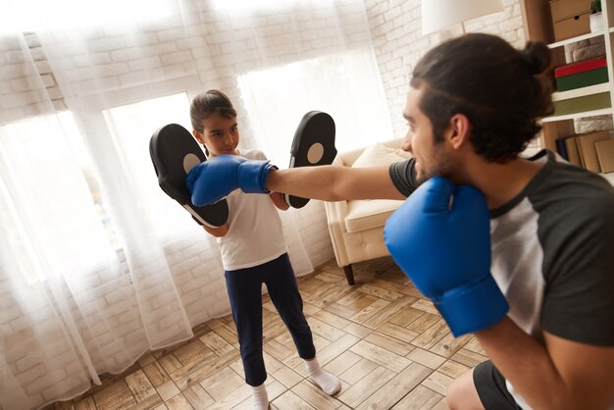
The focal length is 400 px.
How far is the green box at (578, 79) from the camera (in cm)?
214.5
